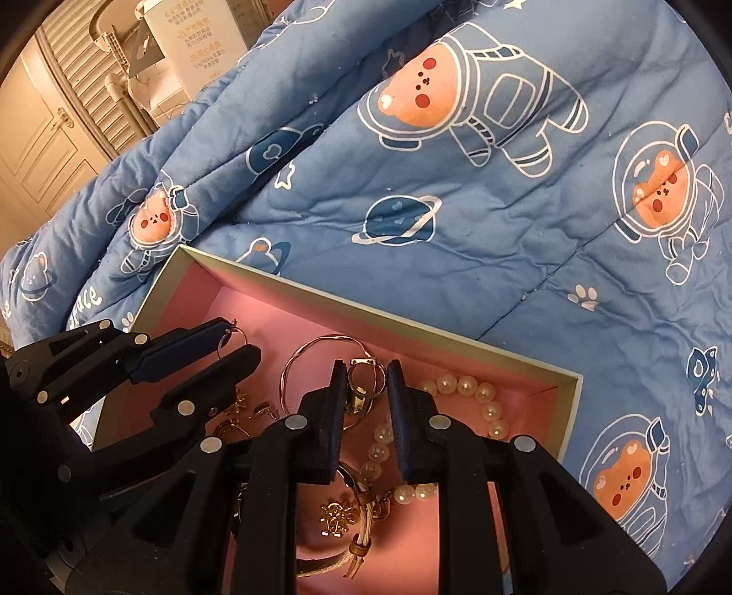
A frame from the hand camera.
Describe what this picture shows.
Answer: A black robotic gripper holds a ring over an open pink-lined box of jewelry, which sits on a blue quilt printed with bear astronauts and planets.
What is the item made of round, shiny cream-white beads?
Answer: A pearl-like bead bracelet
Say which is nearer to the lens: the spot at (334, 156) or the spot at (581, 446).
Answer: the spot at (581, 446)
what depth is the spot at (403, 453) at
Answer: 71 millimeters
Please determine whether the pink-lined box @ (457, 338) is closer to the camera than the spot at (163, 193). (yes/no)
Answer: yes
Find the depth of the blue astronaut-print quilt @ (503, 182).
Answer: 128 millimeters
